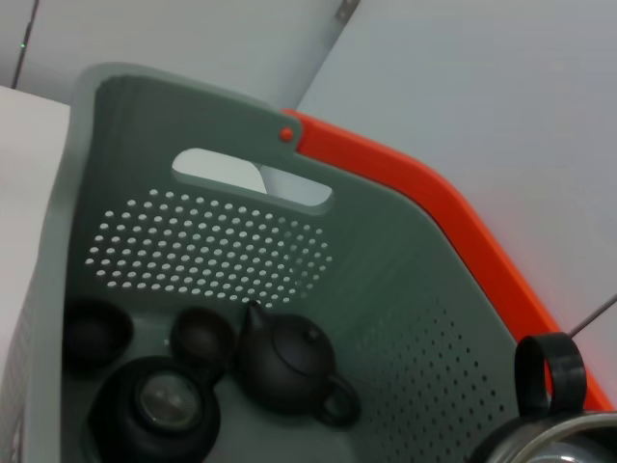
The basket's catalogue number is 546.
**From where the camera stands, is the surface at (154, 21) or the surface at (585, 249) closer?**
The surface at (585, 249)

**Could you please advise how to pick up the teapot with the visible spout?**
Grip it gently by its looped handle or around its body, and avoid putting force on the spout.

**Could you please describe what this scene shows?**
A grey-green basket with small round perforations and a red-orange handle holds several dark, rounded pieces of teaware, including a teapot lying near the middle. A shiny metallic object with a black loop is partly visible in the lower right corner. The surroundings are mostly plain white and pale grey surfaces.

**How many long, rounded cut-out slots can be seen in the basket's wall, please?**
Just one

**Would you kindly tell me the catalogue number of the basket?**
546

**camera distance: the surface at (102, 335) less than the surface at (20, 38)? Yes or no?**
Yes

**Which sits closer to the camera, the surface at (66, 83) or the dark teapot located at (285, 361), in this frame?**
The dark teapot located at (285, 361)

